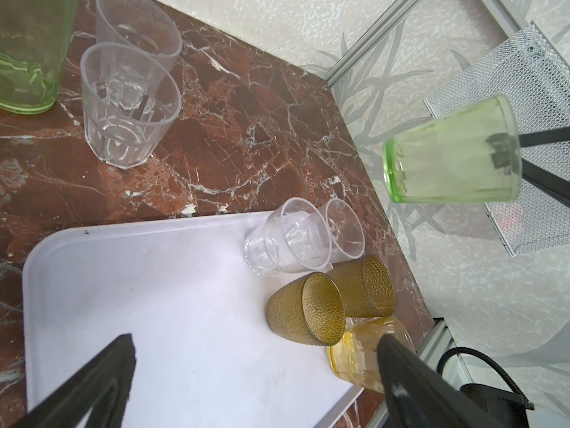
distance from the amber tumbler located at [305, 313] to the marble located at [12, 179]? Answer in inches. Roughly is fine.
12 in.

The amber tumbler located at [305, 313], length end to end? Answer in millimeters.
94 mm.

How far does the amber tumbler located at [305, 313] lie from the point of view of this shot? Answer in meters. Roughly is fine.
0.25 m.

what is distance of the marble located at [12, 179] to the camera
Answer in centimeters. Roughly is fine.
21 cm.

